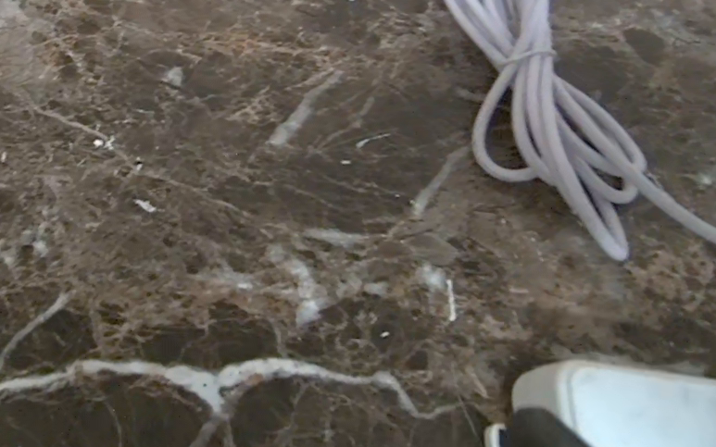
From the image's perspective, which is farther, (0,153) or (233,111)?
(233,111)

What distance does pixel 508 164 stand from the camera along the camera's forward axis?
24.8 centimetres

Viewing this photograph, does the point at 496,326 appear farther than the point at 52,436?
Yes

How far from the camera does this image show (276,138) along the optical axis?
22.5 cm

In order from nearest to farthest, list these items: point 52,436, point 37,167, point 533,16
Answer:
point 52,436 < point 37,167 < point 533,16

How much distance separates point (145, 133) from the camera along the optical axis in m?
0.211

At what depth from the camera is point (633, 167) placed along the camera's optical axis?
234 mm

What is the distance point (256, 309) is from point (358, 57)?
0.102 meters

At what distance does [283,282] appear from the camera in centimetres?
20.8

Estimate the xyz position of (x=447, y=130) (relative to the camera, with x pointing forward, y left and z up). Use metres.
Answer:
(0.246, -0.031, 0.034)

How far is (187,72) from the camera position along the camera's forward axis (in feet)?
0.734

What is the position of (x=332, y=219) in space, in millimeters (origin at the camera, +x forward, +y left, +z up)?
(221, 10, 2)

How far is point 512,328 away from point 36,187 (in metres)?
0.161

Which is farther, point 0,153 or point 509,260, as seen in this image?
point 509,260

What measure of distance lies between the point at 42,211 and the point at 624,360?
0.625 ft

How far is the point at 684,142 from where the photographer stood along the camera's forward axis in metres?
0.273

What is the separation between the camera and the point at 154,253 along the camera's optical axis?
199mm

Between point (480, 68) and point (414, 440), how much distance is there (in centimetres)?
13.2

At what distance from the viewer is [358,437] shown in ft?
0.657

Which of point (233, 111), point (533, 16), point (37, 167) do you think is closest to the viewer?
point (37, 167)

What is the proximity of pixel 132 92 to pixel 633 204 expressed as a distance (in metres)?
0.183

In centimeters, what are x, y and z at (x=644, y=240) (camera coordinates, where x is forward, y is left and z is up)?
(25.1, -9.3, -0.2)

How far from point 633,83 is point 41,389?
0.243 meters
